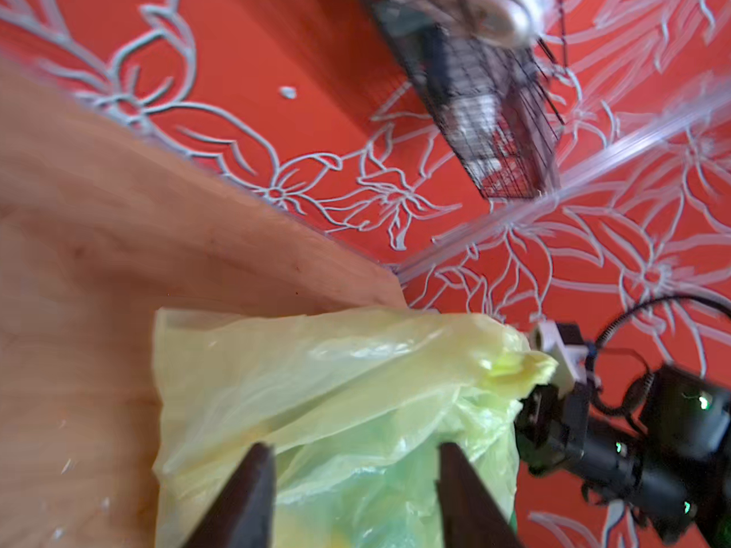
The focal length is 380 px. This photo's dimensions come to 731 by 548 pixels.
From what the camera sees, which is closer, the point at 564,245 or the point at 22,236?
the point at 22,236

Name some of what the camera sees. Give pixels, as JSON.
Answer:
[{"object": "knot", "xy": [518, 366]}]

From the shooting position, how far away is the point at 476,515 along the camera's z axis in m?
0.074

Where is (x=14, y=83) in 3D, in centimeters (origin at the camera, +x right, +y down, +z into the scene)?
(-28.6, -14.5, 29.5)

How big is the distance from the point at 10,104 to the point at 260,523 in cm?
36.9

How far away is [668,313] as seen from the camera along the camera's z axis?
2.297 ft

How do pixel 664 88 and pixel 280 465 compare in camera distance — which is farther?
pixel 664 88

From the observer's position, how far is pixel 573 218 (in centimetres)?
80.5

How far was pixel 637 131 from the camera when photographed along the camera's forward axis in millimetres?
749

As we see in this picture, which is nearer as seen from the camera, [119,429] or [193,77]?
[119,429]

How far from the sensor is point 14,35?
0.979 feet

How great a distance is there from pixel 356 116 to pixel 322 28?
0.130m

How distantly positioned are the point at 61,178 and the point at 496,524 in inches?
14.59

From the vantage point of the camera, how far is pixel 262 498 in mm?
89

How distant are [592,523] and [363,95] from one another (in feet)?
2.471

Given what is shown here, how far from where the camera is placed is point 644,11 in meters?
0.504

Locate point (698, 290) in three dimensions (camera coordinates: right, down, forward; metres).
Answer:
(0.578, 0.024, 0.686)

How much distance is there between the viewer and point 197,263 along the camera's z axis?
39.2 cm
